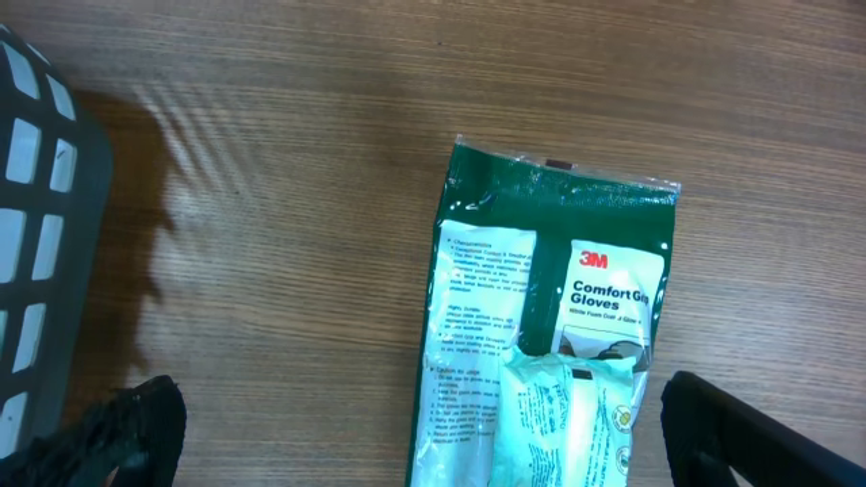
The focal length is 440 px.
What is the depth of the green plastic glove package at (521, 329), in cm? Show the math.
True span ≈ 12.7 cm
Edge pixels: (427, 310), (651, 356)
Span in pixels = √((651 − 427)² + (356 − 310)²) = 229 px
Depth = focal length × true span / span in pixels = 440 × 12.7 / 229 = 24.4 cm
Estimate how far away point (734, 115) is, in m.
0.272
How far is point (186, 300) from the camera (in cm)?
23.0
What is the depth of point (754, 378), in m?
0.265
